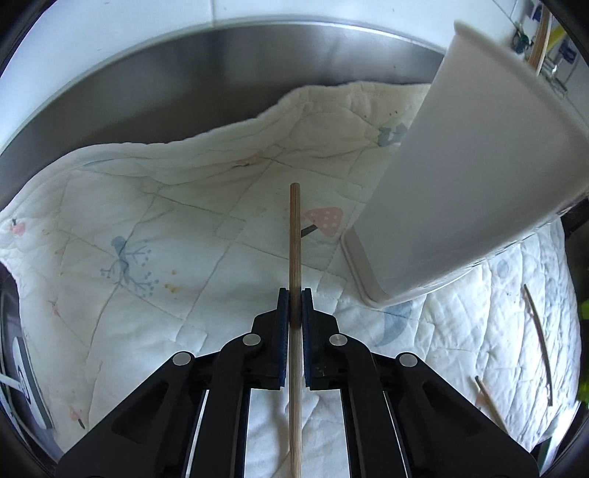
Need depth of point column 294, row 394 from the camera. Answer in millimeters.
98 millimeters.
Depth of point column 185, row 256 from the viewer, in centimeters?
13.2 centimeters.
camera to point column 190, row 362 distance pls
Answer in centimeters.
6.3 centimeters.
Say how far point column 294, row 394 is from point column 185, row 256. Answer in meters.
0.104 meters.
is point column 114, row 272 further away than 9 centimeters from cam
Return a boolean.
True
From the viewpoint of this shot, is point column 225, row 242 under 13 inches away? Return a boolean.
True
